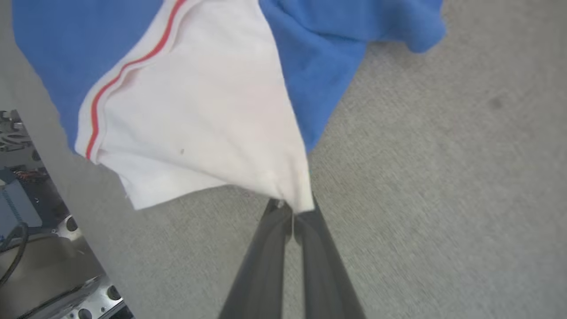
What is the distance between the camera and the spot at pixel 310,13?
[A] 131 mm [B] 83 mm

A

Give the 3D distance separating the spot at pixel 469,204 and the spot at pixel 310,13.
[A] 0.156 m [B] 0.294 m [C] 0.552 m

A

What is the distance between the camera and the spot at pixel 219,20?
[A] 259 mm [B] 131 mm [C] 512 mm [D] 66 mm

B

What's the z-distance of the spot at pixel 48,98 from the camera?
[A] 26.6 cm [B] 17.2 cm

B

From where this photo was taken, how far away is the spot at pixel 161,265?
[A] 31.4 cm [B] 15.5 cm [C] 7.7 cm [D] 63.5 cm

B

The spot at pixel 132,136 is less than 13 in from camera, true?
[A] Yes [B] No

A

